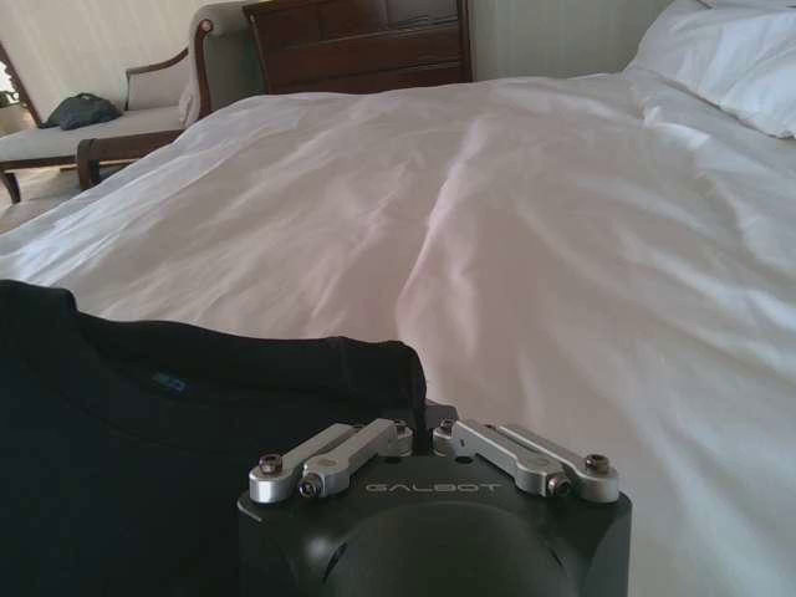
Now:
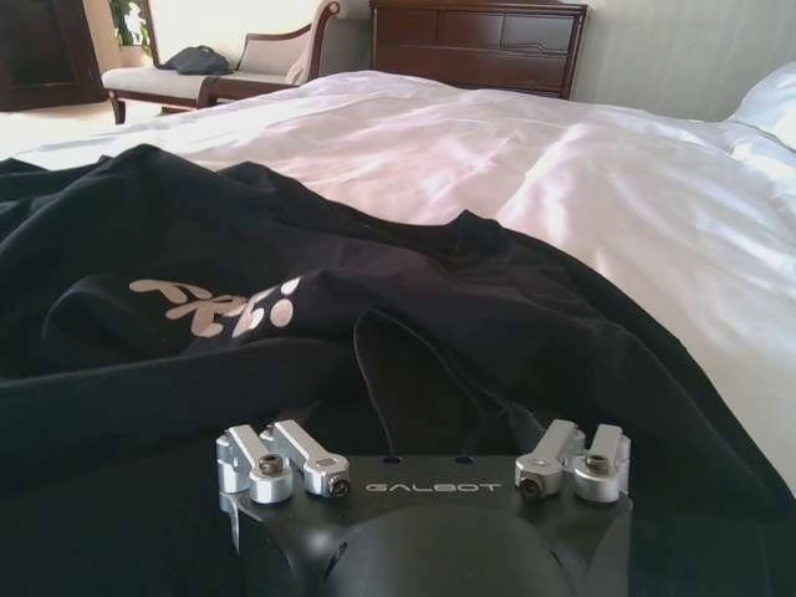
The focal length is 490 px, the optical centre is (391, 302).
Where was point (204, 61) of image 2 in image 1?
[88, 110]
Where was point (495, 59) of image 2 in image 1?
[388, 40]
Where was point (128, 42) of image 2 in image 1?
[3, 104]
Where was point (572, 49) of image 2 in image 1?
[462, 12]
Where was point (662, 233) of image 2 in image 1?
[589, 285]
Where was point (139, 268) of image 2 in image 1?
out of view
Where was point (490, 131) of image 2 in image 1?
[383, 160]
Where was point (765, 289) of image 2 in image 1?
[720, 351]
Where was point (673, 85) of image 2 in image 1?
[570, 25]
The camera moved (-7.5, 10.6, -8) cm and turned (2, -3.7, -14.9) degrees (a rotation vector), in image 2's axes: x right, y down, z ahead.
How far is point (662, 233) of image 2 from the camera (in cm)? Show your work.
In image 1: (589, 285)
Lens distortion: small
Corrected for the turn = (589, 285) rotated by (-2, 3.7, 14.9) degrees = (622, 359)
Disparity in y = 359 - 233 = 126 px
Pixels from centre = 359 - 302 = 57 px
Depth = (focal length * move down - pixels from centre * move ahead) / disparity = (490 * 10.6 - 57 * (-8)) / 126 = (5194 - (-456)) / 126 = 5650 / 126 = 44.8 cm
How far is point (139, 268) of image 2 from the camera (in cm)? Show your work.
In image 1: out of view, so can't triangulate
Estimated depth: about 34.6 cm
